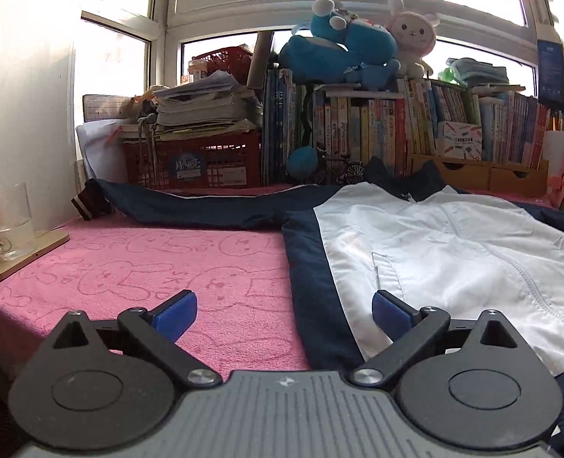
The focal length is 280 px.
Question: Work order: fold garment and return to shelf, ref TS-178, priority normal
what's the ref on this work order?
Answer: TS-178

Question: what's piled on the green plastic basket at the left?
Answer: The basket's red, not green; papers are piled there.

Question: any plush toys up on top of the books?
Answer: Yes, there are.

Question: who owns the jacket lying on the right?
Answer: Can't tell who owns it from the photo.

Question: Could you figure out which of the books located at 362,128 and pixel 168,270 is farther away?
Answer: The books located at 362,128.

